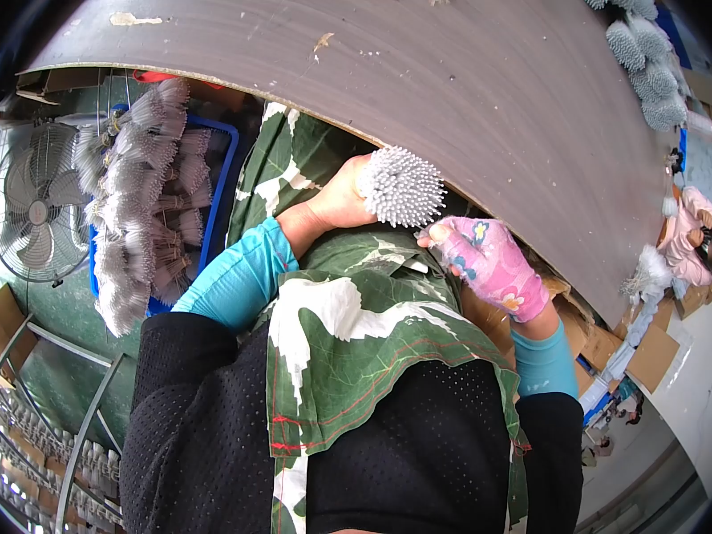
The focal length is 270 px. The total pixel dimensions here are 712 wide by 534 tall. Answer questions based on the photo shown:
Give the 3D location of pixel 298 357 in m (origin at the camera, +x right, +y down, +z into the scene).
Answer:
(-0.035, 0.055, 0.160)

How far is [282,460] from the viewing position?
0.118 meters

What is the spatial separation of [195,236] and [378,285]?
23.05 inches

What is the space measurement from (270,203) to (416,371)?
245 mm

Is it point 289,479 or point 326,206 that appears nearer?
point 289,479

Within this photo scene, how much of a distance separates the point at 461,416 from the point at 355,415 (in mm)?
89

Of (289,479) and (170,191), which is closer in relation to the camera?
(289,479)

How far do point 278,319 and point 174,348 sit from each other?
0.372 ft

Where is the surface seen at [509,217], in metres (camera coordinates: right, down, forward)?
(0.199, -0.066, 0.311)

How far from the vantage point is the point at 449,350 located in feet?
0.468

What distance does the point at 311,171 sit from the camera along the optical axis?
31.9cm

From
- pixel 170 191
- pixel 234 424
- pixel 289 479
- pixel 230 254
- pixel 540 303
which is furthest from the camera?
pixel 170 191

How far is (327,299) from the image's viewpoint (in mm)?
192

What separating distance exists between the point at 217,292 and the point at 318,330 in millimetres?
146

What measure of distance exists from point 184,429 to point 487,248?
0.892ft

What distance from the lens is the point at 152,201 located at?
1.525 ft

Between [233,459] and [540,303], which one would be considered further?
[540,303]

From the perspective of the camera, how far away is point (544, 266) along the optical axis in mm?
476

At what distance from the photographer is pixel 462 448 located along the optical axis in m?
0.149

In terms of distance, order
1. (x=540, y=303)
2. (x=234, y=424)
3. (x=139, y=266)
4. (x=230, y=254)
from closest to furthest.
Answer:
(x=234, y=424)
(x=540, y=303)
(x=230, y=254)
(x=139, y=266)

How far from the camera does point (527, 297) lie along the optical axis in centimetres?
21.0

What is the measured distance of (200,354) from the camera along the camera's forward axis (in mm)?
194

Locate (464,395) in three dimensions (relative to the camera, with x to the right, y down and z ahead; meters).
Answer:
(0.084, 0.097, 0.180)
